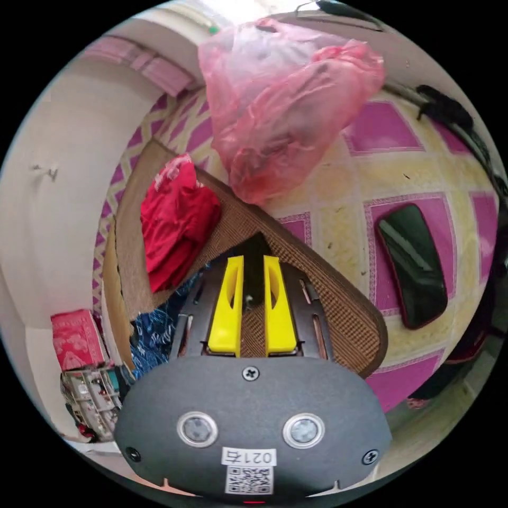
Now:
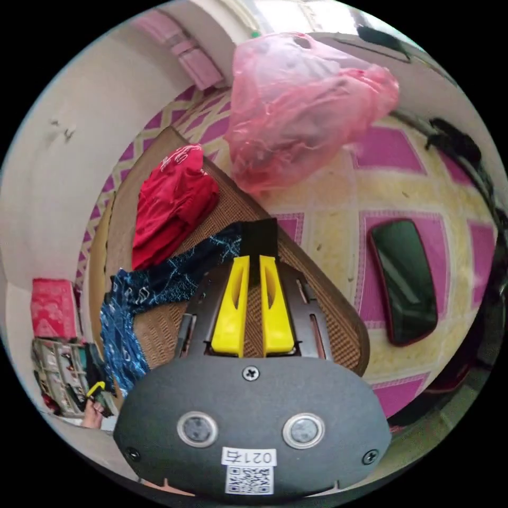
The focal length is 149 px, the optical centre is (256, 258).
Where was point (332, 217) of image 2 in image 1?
[338, 213]
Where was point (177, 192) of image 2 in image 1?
[179, 211]
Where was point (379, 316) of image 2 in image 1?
[393, 304]
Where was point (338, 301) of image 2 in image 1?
[354, 295]
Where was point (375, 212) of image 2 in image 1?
[379, 201]
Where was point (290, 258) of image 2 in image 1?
[303, 261]
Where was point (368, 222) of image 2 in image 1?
[373, 212]
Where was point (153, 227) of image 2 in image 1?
[163, 250]
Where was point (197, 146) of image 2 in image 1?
[185, 157]
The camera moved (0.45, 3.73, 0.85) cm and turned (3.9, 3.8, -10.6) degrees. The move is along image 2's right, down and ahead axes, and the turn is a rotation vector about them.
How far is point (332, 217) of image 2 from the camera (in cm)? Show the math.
Match in image 1: (338, 213)
Lens distortion: too large to triangulate
Estimated depth ≈ 25.0 cm
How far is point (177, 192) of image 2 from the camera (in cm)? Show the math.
Match in image 1: (179, 211)
Lens distortion: too large to triangulate
Estimated depth ≈ 33.6 cm
